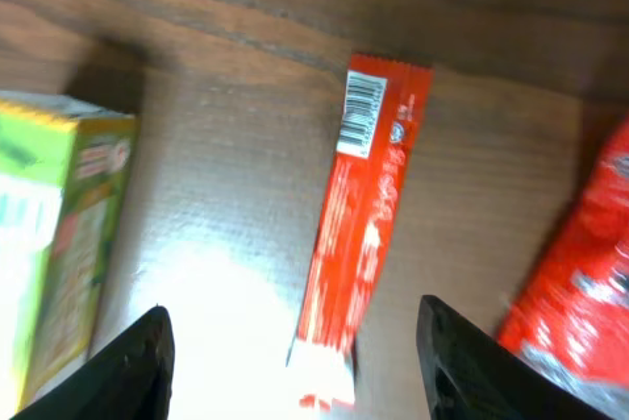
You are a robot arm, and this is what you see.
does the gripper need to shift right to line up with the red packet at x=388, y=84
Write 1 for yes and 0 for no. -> 1
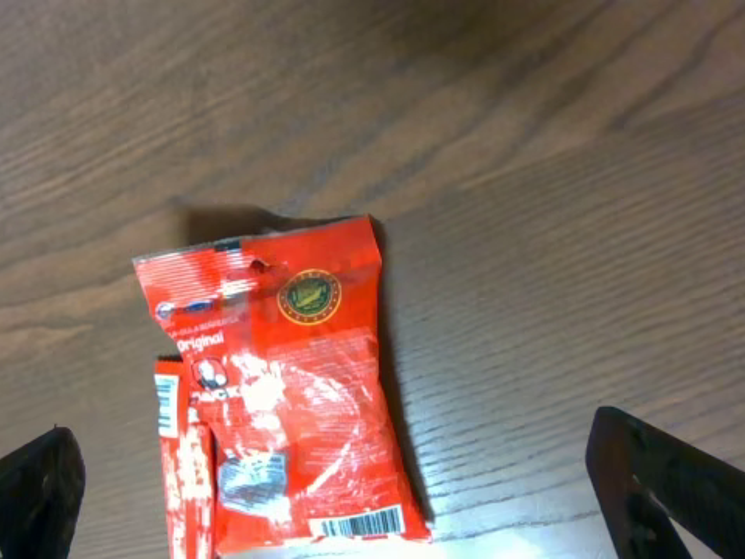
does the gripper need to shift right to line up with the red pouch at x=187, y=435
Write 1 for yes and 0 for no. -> 0
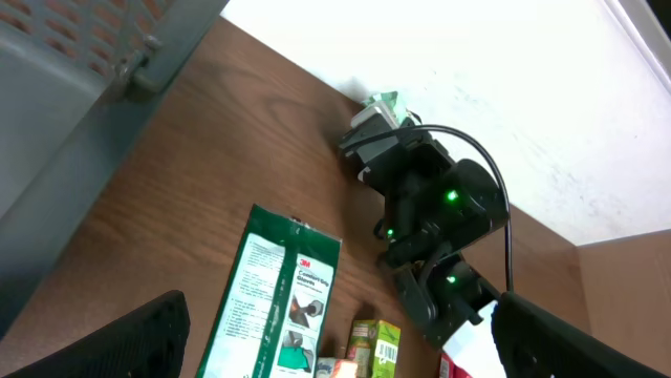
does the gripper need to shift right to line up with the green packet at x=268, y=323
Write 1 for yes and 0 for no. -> 0
